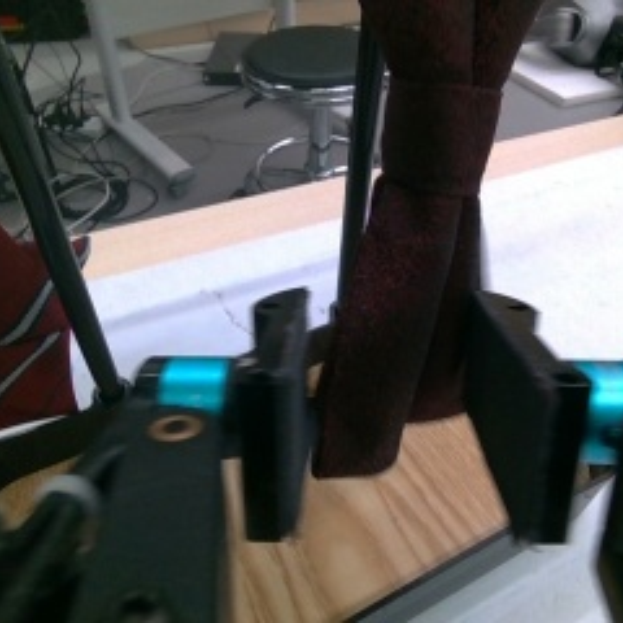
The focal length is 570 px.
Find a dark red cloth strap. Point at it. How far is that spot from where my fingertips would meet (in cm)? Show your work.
Where the fingertips would meet: at (383, 348), depth ≈ 11.4 cm
Dark red cloth strap: at (439, 115), depth ≈ 8.7 cm
Ahead = object depth - fingertip depth = 8.7 - 11.4 = -2.7 cm
Right of the fingertips ≈ 0.7 cm
Down from the fingertips ≈ -3.8 cm
Distance = sqrt(ahead^2 + right^2 + down^2) = sqrt((-2.7)^2 + 0.7^2 + (-3.8)^2) = 4.7 cm
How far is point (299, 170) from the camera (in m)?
1.57
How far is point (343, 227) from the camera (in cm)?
19.1
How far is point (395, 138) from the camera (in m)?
0.09
